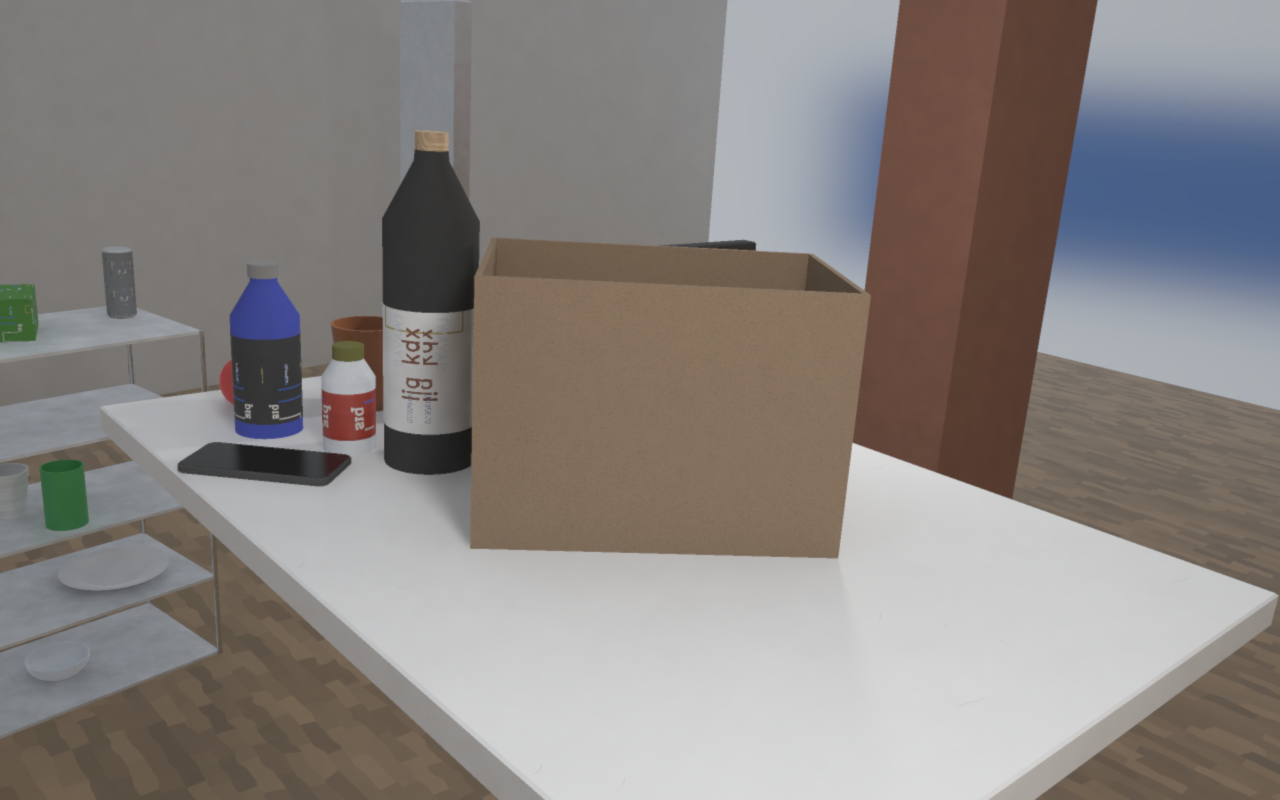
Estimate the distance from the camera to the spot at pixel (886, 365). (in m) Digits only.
2.131
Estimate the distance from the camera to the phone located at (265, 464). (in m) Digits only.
0.983
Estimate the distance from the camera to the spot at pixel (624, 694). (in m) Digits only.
0.667
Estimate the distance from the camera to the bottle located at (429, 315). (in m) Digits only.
0.961
